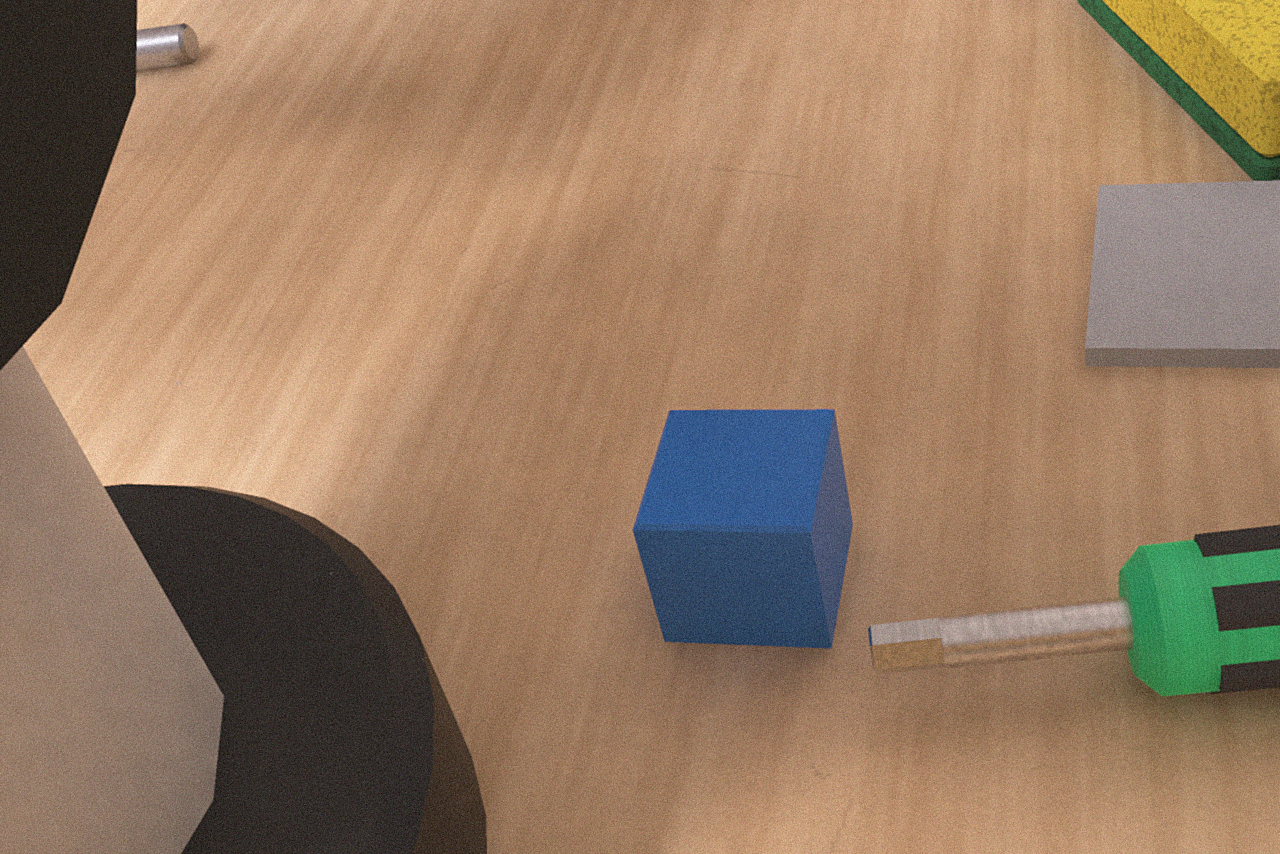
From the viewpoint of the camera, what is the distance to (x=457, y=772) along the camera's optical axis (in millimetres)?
217

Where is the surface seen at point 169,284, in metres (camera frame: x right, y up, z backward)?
(-0.106, 0.032, -0.364)

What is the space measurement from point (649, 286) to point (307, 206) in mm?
98

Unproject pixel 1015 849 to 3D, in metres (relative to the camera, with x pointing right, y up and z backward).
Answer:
(0.050, -0.056, -0.214)

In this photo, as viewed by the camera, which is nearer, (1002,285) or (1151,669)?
(1151,669)

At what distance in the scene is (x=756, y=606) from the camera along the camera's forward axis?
24.2 cm

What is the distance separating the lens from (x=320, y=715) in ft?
0.685

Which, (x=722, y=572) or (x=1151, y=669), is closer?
(x=1151, y=669)

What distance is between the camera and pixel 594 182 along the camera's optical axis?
1.181ft

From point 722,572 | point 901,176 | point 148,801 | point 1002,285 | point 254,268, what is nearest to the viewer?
point 148,801

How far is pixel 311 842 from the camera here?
0.635 feet

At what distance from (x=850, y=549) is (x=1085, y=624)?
0.158 feet

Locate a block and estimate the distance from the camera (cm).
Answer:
(746, 527), 23.1 cm

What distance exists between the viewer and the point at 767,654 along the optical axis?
0.811 ft

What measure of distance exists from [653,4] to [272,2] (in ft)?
0.402

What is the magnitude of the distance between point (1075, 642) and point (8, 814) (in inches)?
5.41

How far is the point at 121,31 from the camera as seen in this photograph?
0.152 m

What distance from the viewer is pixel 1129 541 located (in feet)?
0.820
